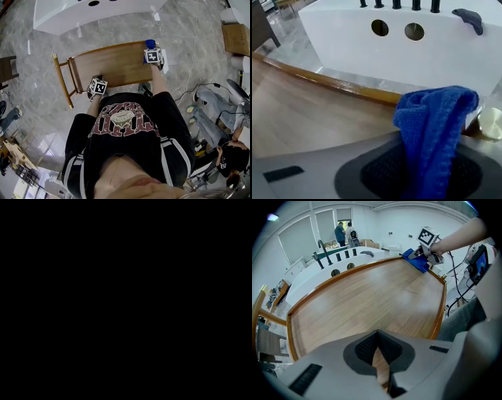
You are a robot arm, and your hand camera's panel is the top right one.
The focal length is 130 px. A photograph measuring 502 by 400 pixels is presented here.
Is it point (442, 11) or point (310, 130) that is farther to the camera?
point (442, 11)

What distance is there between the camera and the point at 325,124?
0.162 meters

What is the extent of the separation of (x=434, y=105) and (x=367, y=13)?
0.742m

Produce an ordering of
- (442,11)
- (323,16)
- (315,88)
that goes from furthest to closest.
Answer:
1. (323,16)
2. (442,11)
3. (315,88)

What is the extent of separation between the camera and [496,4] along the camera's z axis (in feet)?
1.635

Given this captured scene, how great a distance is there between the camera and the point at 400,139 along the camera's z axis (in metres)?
0.094

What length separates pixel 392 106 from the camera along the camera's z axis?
0.148m

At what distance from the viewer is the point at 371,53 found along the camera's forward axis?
89.3cm

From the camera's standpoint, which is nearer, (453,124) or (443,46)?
(453,124)

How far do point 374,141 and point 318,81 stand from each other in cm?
12.7

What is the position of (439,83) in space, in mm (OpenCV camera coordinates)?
(436, -102, 853)

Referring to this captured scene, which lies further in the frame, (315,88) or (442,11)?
(442,11)

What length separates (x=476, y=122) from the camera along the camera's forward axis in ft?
0.247

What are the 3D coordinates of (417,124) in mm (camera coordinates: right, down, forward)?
(25, 17, 83)

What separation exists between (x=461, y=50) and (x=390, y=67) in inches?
20.03

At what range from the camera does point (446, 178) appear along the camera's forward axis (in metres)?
0.067

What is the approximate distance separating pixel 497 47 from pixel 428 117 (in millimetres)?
719

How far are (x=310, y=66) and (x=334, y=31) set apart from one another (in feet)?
2.312

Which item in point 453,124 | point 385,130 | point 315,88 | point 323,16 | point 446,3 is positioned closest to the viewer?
point 453,124

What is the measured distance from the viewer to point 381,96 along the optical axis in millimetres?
146

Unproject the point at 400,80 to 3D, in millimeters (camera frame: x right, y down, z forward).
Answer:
(177, -146, 997)

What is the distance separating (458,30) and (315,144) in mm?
670

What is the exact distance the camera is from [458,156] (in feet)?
0.218
